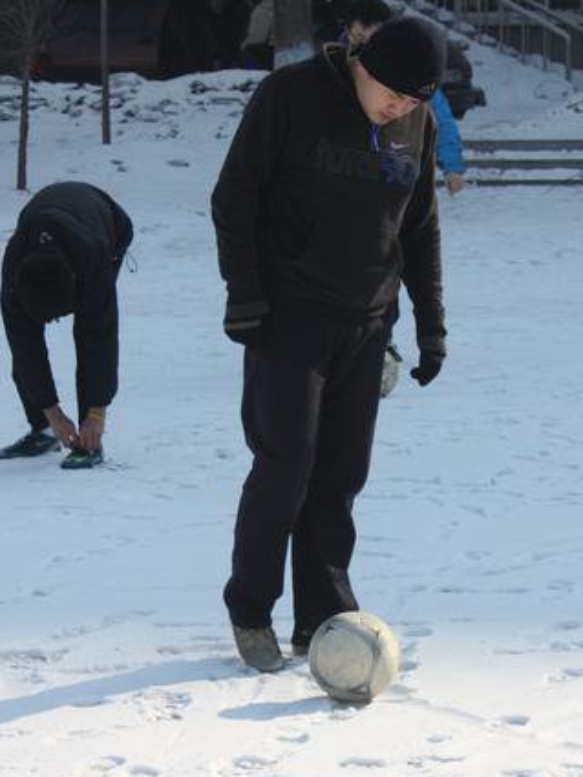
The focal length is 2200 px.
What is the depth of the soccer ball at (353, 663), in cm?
564.1
